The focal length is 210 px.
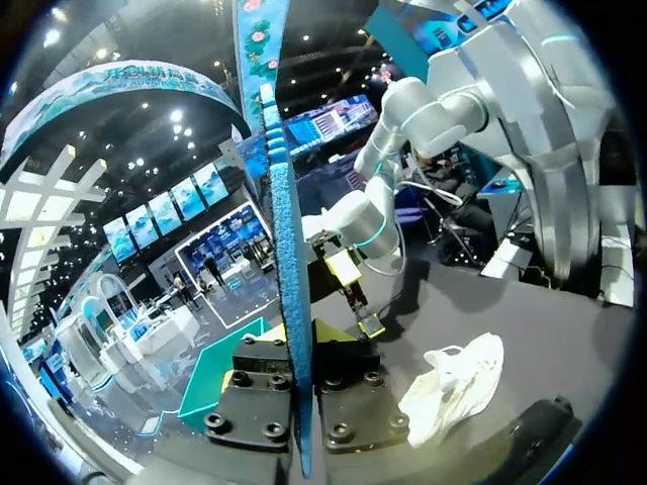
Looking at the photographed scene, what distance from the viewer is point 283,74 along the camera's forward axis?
153.52 inches

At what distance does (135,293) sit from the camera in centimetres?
467.7

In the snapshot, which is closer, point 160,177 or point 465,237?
point 465,237

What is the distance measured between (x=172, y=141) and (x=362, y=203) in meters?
5.790

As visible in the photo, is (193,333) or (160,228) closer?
(193,333)

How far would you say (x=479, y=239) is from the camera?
59.41 inches

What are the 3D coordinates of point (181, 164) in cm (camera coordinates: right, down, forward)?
(-391.4, -225.0, 499.3)

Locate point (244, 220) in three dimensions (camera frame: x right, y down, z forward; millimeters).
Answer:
(-2100, -613, 5919)

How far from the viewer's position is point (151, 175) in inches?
178.83

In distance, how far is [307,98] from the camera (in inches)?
189.41

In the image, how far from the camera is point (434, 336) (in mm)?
413

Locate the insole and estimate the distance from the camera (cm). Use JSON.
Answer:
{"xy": [288, 254], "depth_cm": 6.3}

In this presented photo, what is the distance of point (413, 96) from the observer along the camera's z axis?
34.6 centimetres

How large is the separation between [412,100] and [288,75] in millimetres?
5278

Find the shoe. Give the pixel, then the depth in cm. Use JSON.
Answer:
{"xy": [455, 379], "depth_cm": 19.1}

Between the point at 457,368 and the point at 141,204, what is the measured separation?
24.402ft

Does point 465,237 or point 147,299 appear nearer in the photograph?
point 465,237

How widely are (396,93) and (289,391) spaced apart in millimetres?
514

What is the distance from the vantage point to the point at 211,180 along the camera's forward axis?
18.303 feet
